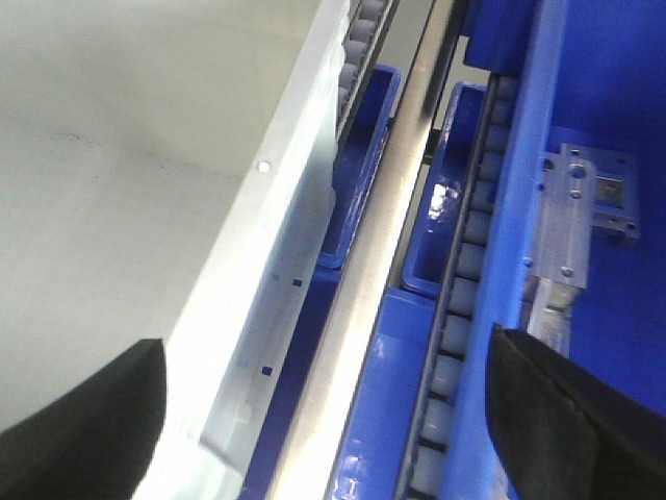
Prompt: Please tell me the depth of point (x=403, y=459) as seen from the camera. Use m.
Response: roughly 0.369 m

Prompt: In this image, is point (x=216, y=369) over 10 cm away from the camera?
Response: yes

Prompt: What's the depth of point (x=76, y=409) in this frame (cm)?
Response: roughly 8.4 cm

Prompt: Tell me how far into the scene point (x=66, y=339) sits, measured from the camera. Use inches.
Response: roughly 15.4 in

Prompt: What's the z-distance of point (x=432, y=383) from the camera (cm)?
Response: roughly 38.5 cm

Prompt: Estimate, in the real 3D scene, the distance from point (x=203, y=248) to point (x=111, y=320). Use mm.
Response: roughly 89 mm

